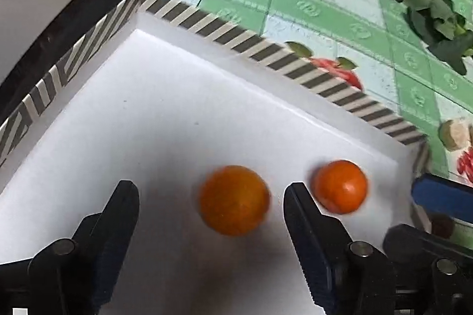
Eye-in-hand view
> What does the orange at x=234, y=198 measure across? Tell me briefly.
3.4 centimeters, roughly.
